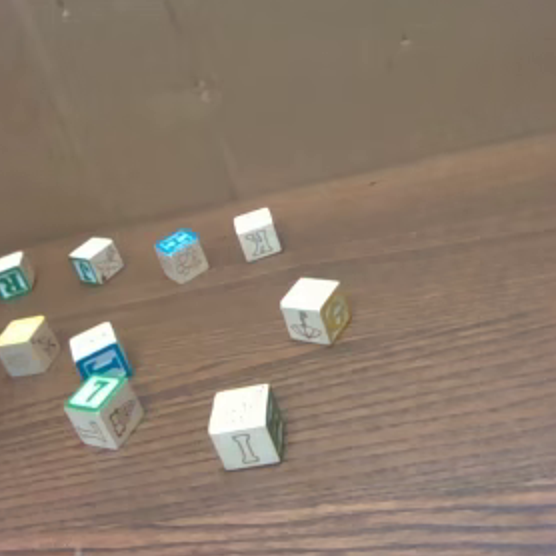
is the white cube at column 245, row 421 over 0.02 meters wide
Answer in JSON.
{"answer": true}

How far does the camera sit from the white cube at column 245, row 421, in m? Answer in JSON.
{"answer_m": 0.328}

